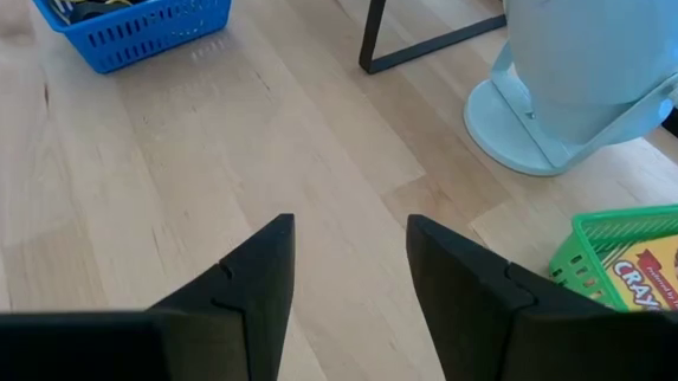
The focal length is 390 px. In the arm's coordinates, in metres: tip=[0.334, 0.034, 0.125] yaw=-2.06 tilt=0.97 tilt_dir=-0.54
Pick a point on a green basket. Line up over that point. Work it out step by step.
Green basket: at (609, 228)
Spot straight below the gripper: (320, 335)
Offset right in the picture ≈ 0.177 m
Offset up in the picture ≈ 0.058 m
Picture right, in the arm's axes = (cos(yaw), sin(yaw)) = (cos(-2.06), sin(-2.06)) = (-0.470, -0.883)
Picture up, in the arm's axes = (-sin(yaw), cos(yaw)) = (0.883, -0.470)
Move = offset right × picture right + offset up × picture up = 0.177 × (-0.470, -0.883) + 0.058 × (0.883, -0.470) = (-0.032, -0.184) m
Goal = tip + move = (0.334, 0.034) + (-0.032, -0.184) = (0.302, -0.150) m
Length of the move = √((-0.032)² + (-0.184)²) = 0.187 m
Lined up already (within 0.02 m)? 0.187 ≥ 0.02, so no
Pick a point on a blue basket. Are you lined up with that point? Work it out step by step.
Blue basket: at (117, 38)
Spot straight below the gripper: (320, 335)
Offset right in the picture ≈ -0.165 m
Offset up in the picture ≈ 0.207 m
Picture right, in the arm's axes = (cos(yaw), sin(yaw)) = (cos(-2.06), sin(-2.06)) = (-0.470, -0.883)
Picture up, in the arm's axes = (-sin(yaw), cos(yaw)) = (0.883, -0.470)
Move = offset right × picture right + offset up × picture up = -0.165 × (-0.470, -0.883) + 0.207 × (0.883, -0.470) = (0.260, 0.048) m
Goal = tip + move = (0.334, 0.034) + (0.260, 0.048) = (0.594, 0.082) m
Length of the move = √(0.260² + 0.048²) = 0.264 m
Lined up (within 0.02 m)? 0.264 ≥ 0.02, so no
